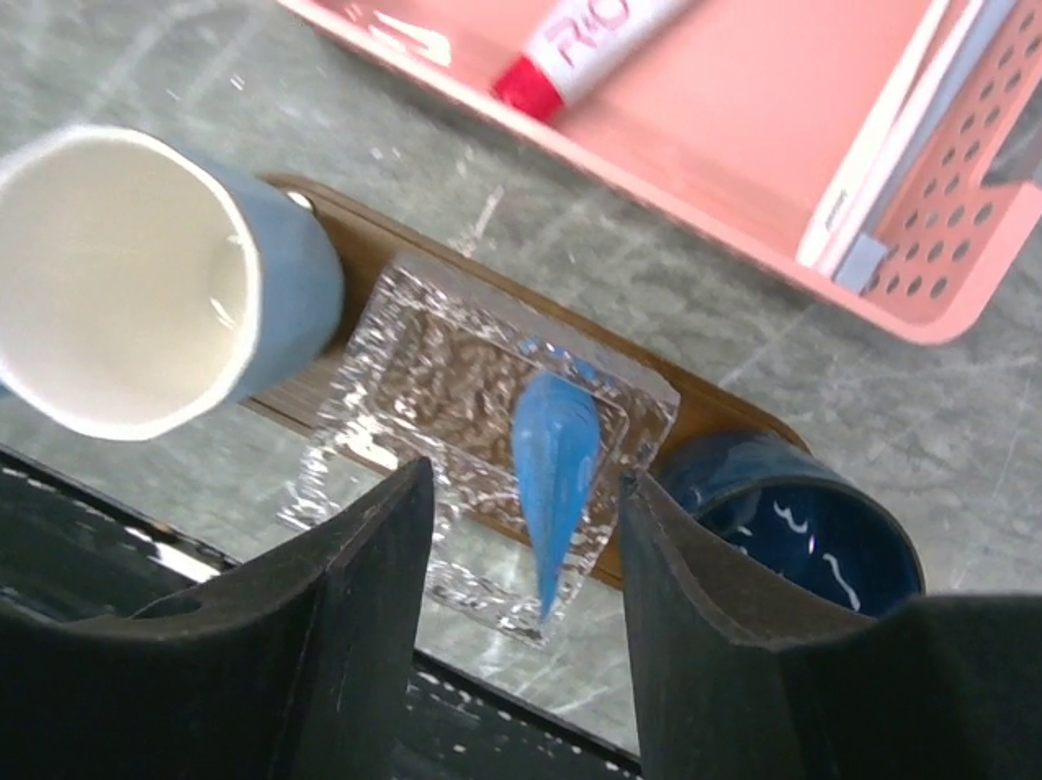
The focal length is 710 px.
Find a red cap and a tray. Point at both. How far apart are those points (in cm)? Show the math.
Red cap: at (524, 89), depth ≈ 28.5 cm
Tray: at (668, 156), depth ≈ 31.3 cm
Gap across the image ≈ 6.5 cm
Depth gap = 31.3 - 28.5 = 2.8 cm
Total distance = √(gap across the image² + depth gap²) = √(6.5² + 2.8²) = 7.1 cm
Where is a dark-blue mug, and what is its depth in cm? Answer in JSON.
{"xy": [751, 486], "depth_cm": 22.3}
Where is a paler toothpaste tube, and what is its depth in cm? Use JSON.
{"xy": [591, 31], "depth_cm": 28.3}
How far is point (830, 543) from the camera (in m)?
0.275
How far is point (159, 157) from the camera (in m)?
0.190
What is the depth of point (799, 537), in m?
0.293
